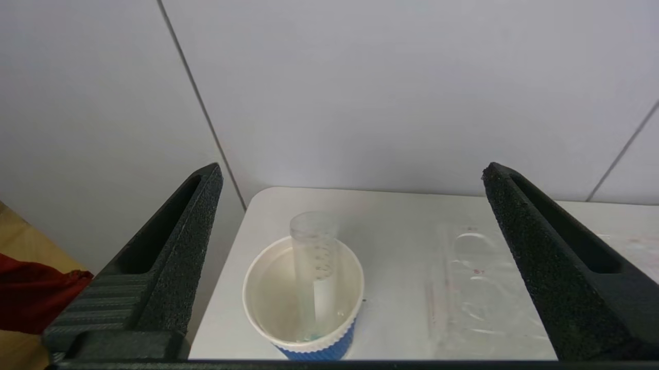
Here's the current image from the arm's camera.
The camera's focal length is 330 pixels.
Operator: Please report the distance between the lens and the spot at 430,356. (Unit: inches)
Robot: Close to 10.8 inches.
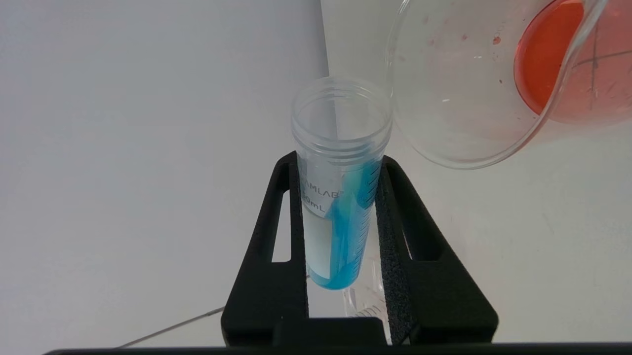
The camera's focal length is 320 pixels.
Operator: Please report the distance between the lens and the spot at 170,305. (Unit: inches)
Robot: Close to 13.7 inches.
